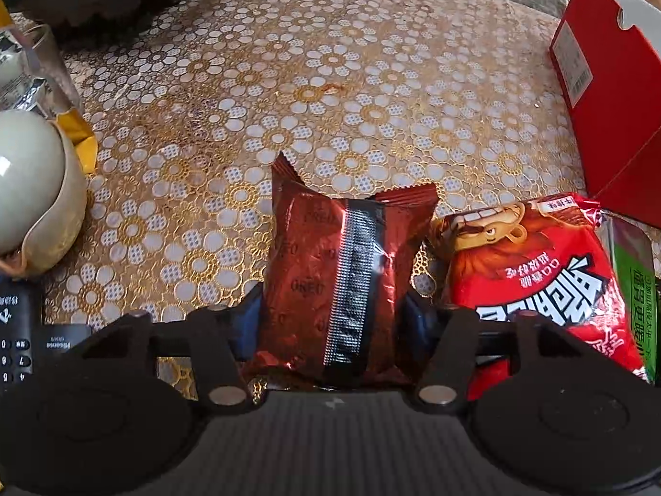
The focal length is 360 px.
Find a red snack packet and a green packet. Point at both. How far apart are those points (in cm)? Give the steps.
Red snack packet: pixel (341, 258), depth: about 12.1 cm
Green packet: pixel (625, 243), depth: about 16.1 cm
Difference in the image plane: about 17.3 cm
Depth difference = 16.1 - 12.1 = 4.0 cm
Distance = sqrt(difference in the image plane^2 + depth difference^2) = sqrt(17.3^2 + 4.0^2) = 17.8 cm
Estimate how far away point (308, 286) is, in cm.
12.0
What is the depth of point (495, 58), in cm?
28.4
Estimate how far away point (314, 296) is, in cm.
11.9
